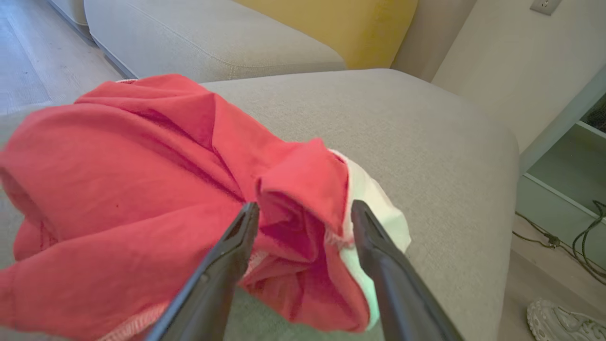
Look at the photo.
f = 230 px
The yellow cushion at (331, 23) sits 0.903m from the camera.
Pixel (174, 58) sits 0.694m from the camera.
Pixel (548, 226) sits 0.886m from the camera.
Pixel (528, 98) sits 0.852m from the camera.
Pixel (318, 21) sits 0.938m from the camera.
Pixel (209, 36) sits 0.636m from the camera.
